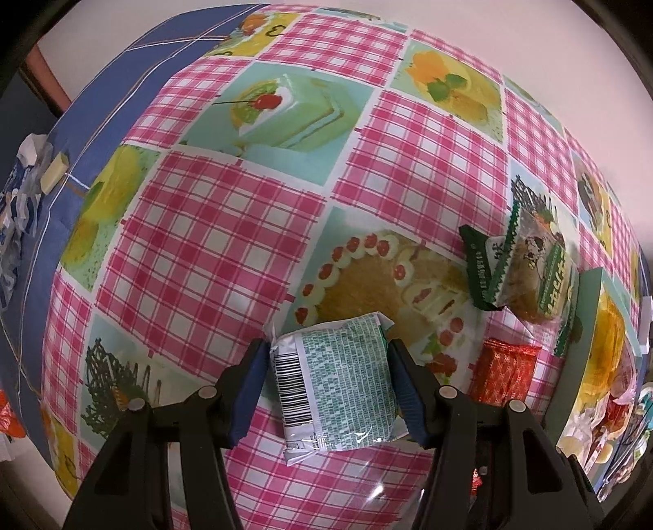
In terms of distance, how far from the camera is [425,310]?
5.35 inches

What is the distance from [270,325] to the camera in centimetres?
12.8

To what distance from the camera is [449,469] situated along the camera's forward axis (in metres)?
0.041

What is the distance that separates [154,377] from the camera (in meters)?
0.116

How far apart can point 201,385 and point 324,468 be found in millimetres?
85

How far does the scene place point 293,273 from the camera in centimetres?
13.3

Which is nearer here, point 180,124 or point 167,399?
point 167,399

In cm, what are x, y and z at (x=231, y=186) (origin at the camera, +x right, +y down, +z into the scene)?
(-5.8, -5.7, 13.8)

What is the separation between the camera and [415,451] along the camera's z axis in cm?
12.1

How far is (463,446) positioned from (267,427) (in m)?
0.105

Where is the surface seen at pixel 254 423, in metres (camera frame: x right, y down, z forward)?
(-0.039, 0.079, 0.118)

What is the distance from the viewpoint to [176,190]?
0.444 feet

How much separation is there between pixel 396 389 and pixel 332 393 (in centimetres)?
2.8

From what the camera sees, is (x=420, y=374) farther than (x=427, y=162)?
No

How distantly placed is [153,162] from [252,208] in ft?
0.311

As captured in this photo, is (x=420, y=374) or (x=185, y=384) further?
(x=185, y=384)

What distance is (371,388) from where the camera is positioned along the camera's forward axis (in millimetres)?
104

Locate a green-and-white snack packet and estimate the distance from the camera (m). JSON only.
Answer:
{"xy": [343, 387], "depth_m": 0.103}
